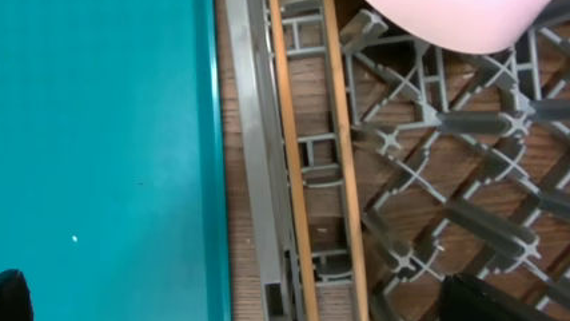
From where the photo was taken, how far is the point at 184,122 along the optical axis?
278 mm

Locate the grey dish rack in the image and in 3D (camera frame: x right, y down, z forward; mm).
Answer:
[495,230], at (96, 32, 212)

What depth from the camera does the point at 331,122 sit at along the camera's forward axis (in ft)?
0.906

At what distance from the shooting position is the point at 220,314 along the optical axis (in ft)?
0.928

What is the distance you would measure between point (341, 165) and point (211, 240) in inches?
3.87

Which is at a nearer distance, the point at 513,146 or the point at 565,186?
the point at 513,146

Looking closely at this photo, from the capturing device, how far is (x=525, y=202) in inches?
11.04

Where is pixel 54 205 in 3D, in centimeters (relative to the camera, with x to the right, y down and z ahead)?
(-15.8, 3.1, 28.2)

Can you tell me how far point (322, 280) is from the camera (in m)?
0.275

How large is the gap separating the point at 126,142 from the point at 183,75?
2.32 inches

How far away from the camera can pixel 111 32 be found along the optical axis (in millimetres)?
271

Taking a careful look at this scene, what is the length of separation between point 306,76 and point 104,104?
0.134 metres

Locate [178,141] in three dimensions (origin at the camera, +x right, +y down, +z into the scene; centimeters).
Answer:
(-7.1, -1.3, 27.9)

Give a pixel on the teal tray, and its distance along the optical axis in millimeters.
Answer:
(12, 98), 275 millimeters

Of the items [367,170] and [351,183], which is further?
[367,170]

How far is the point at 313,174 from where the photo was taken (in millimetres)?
269

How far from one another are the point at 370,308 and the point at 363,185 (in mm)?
73

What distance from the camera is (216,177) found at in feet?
0.882
